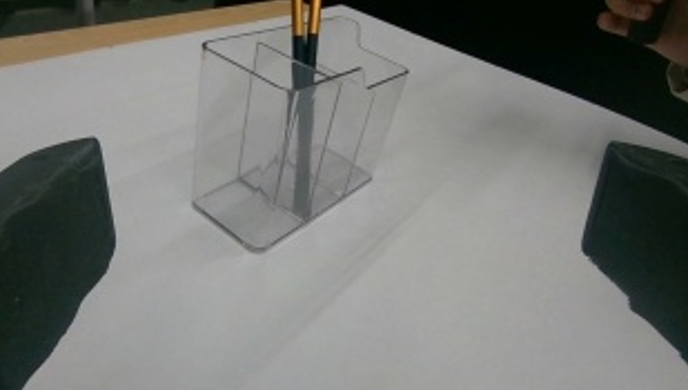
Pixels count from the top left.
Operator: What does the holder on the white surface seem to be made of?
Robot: It seems to be made of clear plastic.
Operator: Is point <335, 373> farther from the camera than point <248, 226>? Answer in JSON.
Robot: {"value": false}
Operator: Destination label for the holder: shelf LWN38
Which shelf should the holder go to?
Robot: Shelf LWN38
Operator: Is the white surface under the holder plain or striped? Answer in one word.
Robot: Plain
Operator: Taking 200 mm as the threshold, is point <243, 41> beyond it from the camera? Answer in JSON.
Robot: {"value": true}
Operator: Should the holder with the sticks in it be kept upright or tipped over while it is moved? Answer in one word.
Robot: Upright
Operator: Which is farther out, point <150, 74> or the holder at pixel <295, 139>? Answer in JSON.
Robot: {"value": "point <150, 74>"}
